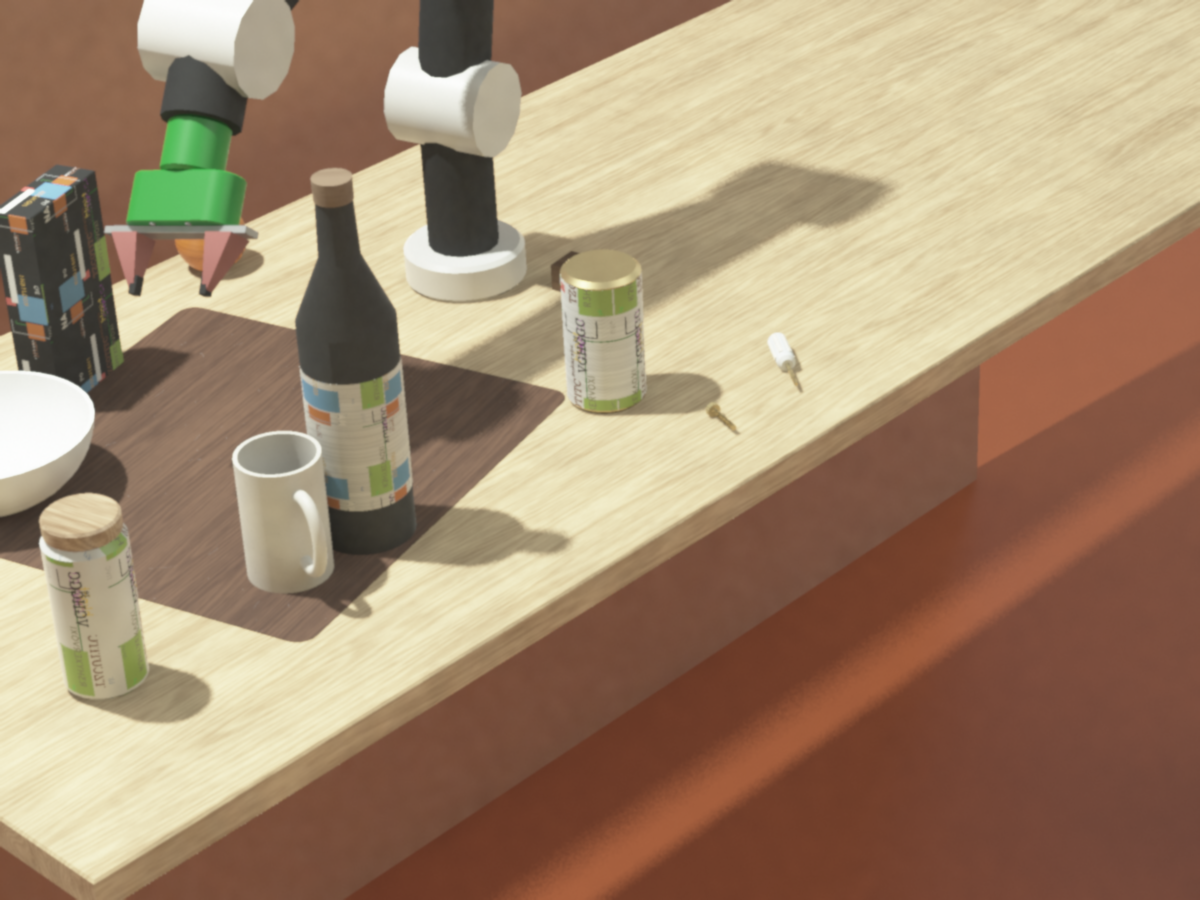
The real-world distance between the bolt @ <716, 412> and the can @ <603, 331> is approximately 12 cm.
The camera is separated from the bolt @ <716, 412> by 233 cm.
Measured from the camera, the can @ <603, 331> is 230 cm away.
The camera's distance to the box @ <59, 279> comes out to 235 cm.
Relative to the camera, the surface at <37, 534> sits at a depth of 223 cm.
